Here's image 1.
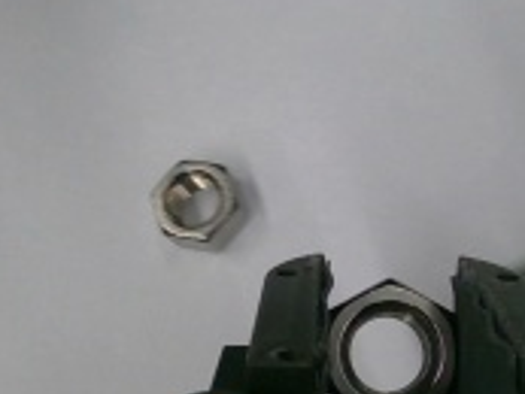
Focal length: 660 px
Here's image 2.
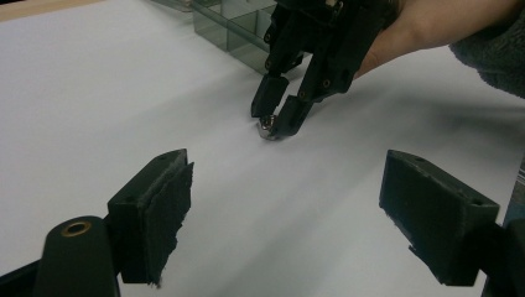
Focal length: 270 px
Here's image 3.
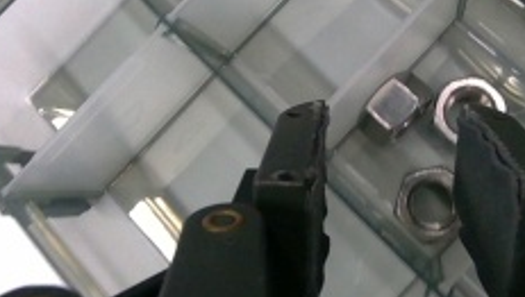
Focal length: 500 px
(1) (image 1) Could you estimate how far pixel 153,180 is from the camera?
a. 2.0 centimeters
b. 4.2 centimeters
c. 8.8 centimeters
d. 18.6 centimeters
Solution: d
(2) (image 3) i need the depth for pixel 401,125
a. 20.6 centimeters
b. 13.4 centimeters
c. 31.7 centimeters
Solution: b
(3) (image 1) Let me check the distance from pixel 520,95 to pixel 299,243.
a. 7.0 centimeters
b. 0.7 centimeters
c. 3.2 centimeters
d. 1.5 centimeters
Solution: a
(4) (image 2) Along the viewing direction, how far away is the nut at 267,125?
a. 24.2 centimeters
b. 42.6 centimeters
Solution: a
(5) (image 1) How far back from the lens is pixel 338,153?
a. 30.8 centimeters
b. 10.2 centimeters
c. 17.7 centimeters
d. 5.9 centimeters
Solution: c
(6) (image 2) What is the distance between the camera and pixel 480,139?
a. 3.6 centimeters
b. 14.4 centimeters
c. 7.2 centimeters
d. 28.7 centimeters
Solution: d
